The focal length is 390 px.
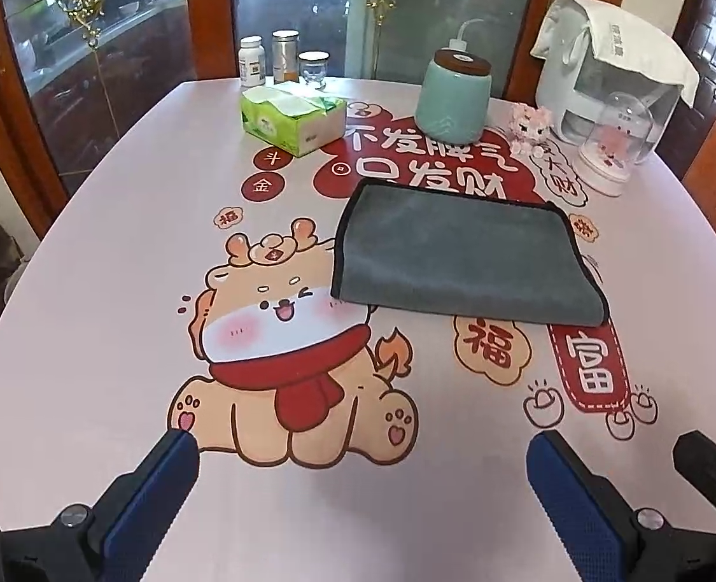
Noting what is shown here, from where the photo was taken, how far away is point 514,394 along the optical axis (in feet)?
1.07

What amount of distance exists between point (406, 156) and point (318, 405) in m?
0.39

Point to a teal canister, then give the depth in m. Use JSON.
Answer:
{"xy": [454, 95], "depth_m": 0.515}

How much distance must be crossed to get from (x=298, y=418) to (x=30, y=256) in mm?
1500

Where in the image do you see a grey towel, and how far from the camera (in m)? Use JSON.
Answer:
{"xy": [463, 257], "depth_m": 0.409}

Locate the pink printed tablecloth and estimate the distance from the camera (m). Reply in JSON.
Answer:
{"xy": [105, 349], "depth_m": 0.327}

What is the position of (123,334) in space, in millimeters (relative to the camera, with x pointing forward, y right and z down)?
(339, -234, 39)

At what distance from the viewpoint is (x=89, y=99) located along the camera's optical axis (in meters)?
1.20

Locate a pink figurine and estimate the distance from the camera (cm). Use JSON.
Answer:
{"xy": [530, 123], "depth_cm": 55.2}

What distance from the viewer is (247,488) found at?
26.4cm

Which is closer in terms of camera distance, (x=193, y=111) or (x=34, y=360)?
(x=34, y=360)

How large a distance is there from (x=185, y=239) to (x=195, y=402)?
203mm

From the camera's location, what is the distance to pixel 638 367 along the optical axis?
350 mm

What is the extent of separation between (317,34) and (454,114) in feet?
1.29

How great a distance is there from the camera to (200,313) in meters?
0.36

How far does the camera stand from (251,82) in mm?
690

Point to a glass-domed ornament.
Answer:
[619, 146]

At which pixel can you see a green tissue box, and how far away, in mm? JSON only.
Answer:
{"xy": [290, 120], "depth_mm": 487}

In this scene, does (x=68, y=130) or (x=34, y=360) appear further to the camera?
(x=68, y=130)

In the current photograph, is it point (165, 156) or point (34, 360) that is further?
point (165, 156)

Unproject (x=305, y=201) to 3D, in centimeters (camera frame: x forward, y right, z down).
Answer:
(46.9, -6.4, -11.0)

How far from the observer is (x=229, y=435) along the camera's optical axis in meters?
0.29

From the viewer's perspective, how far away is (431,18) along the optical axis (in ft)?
2.18
